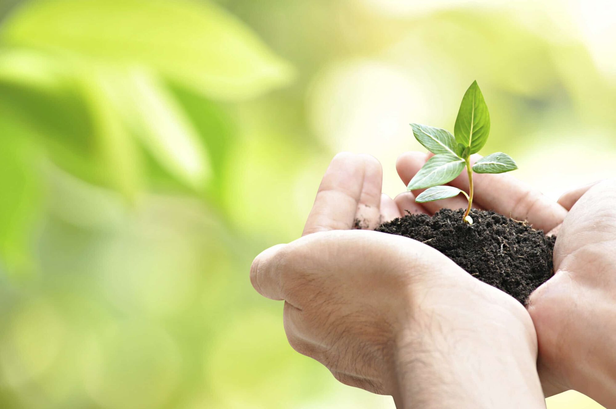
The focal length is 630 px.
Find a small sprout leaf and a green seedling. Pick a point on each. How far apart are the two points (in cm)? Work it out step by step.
Small sprout leaf: at (472, 120), depth ≈ 30.5 cm
Green seedling: at (457, 152), depth ≈ 31.2 cm
Offset across the image ≈ 1.6 cm
Depth offset = 31.2 - 30.5 = 0.7 cm
Straight-line distance = √(offset across the image² + depth offset²) = √(1.6² + 0.7²) = 1.7 cm
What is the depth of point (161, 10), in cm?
42.8
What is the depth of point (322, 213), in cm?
34.6
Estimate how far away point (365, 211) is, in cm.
36.2
